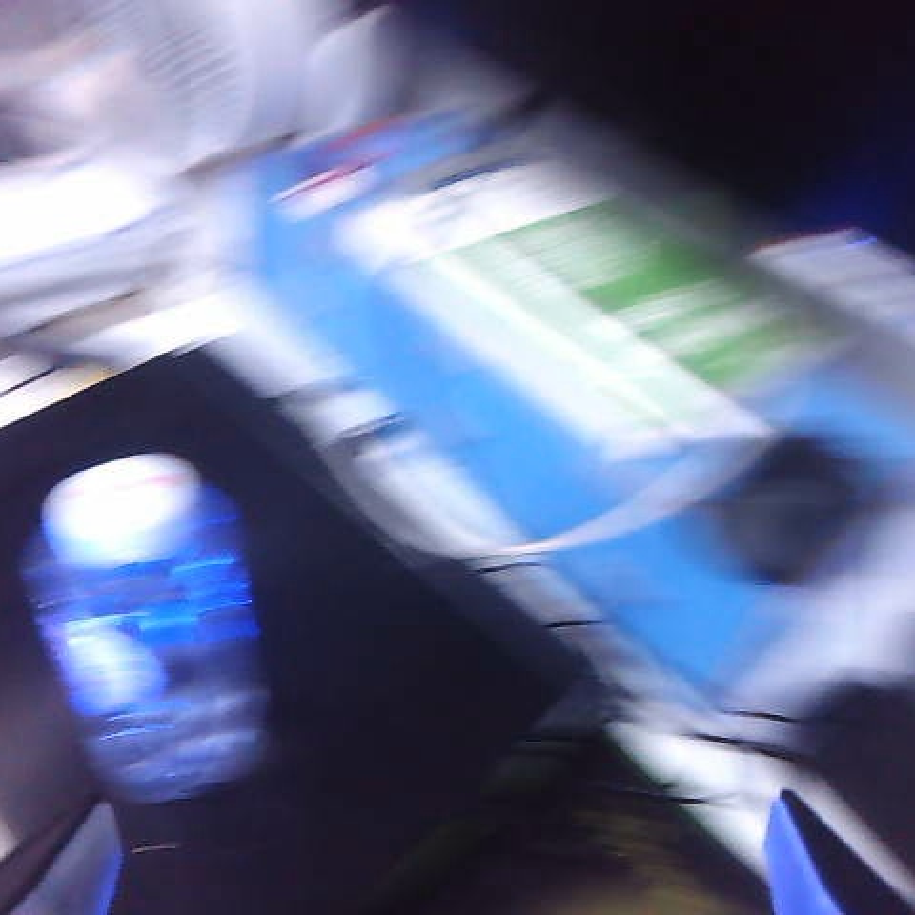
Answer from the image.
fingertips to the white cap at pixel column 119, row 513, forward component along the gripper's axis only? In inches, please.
13.1in
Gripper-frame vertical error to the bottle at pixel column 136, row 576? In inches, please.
Down: 8.5in
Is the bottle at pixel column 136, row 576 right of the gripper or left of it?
Left
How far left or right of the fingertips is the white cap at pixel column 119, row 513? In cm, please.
Left: 22.4cm
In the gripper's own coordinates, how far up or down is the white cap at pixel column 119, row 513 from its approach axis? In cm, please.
Down: 20.2cm
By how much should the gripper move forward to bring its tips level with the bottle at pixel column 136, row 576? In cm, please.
29.4cm
